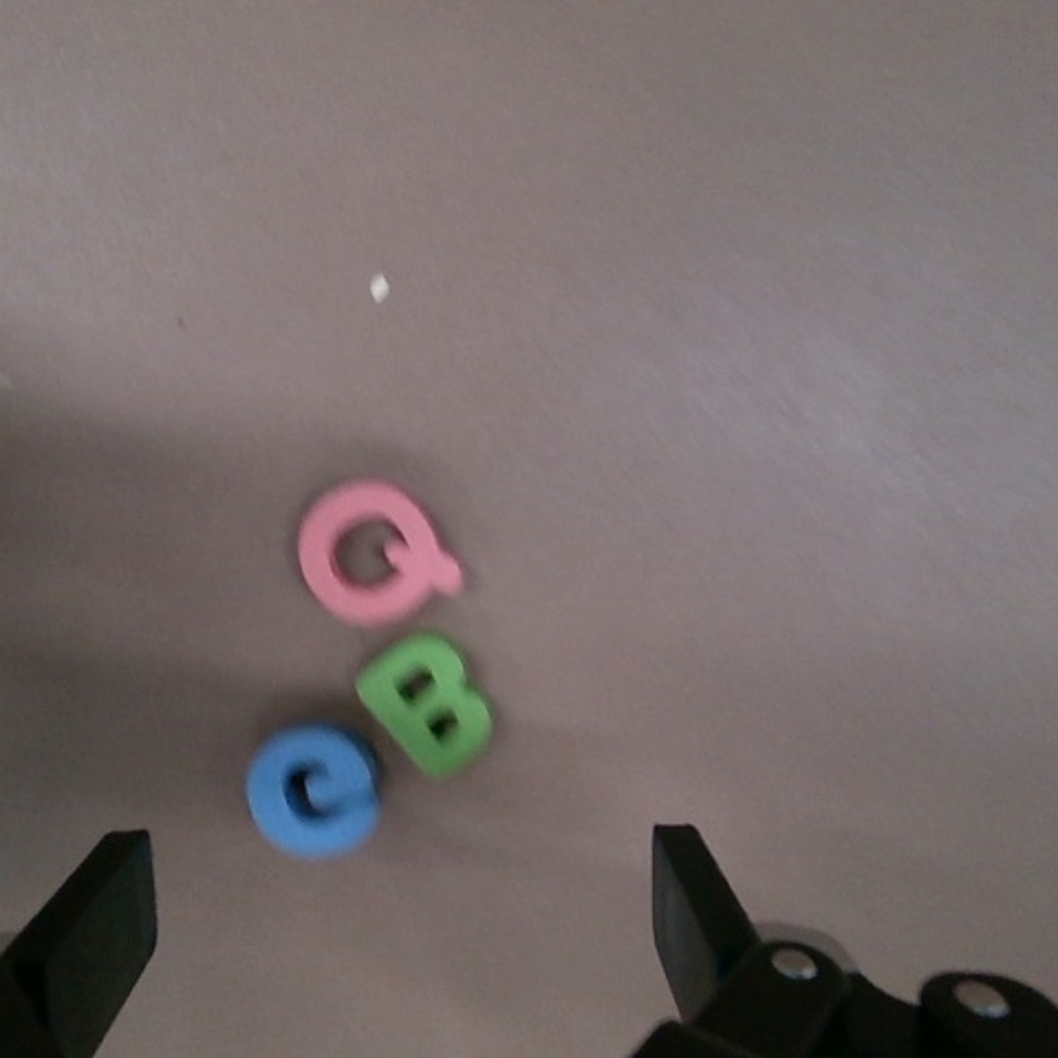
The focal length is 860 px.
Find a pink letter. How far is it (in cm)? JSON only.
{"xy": [426, 571], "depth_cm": 20.2}
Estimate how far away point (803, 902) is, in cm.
21.6
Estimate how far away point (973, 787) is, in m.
0.21
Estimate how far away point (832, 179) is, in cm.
19.7
